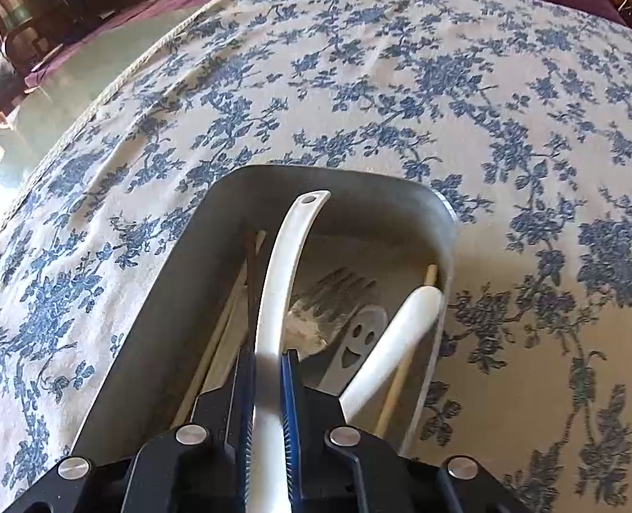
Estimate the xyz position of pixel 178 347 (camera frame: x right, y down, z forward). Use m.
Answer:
(-0.067, 0.045, 0.175)

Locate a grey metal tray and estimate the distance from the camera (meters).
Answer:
(158, 309), 0.161 meters

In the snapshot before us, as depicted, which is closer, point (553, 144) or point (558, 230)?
point (558, 230)

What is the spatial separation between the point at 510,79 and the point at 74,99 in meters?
0.579

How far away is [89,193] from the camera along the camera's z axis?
0.295m

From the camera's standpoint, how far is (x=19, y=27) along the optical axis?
1012 millimetres

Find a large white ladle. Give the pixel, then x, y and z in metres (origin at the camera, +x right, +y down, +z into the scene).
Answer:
(278, 284), at (-0.013, 0.010, 0.131)

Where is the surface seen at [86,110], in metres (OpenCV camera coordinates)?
(-0.300, -0.201, 0.413)

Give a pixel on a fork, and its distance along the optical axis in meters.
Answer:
(340, 284), 0.196 meters

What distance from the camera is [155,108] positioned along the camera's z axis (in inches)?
13.63

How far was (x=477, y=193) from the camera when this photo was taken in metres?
0.221

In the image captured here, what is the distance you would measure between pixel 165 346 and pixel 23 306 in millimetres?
183

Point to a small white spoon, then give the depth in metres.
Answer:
(398, 340), 0.140 metres

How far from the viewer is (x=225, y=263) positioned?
205mm

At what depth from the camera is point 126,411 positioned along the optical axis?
0.472 feet

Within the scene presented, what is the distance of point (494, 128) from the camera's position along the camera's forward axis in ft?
0.816

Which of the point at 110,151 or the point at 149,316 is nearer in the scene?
the point at 149,316

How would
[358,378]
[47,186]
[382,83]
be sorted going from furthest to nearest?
[47,186]
[382,83]
[358,378]

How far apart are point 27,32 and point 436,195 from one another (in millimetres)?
1801

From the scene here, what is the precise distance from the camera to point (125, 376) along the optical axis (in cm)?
14.4

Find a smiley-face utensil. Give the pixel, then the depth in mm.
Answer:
[358,340], 181 mm

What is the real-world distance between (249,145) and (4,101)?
1.658 meters
